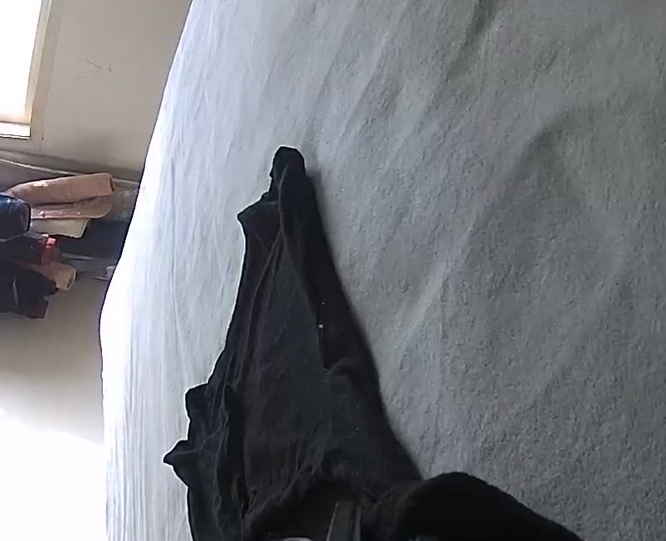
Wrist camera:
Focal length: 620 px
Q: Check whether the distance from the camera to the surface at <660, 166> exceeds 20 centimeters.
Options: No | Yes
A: No
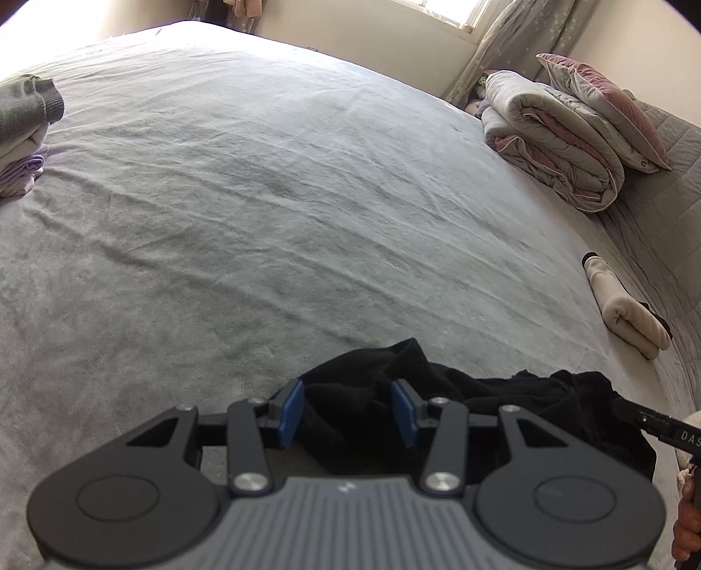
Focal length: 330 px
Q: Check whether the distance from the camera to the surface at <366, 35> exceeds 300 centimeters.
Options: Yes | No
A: No
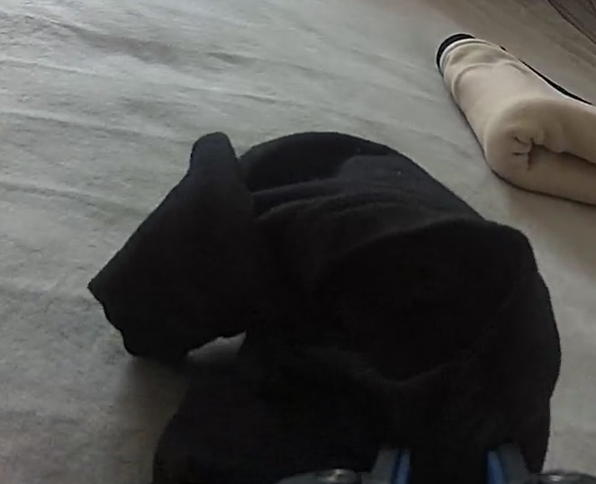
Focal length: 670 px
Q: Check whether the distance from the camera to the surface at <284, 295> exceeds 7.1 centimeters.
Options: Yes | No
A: Yes
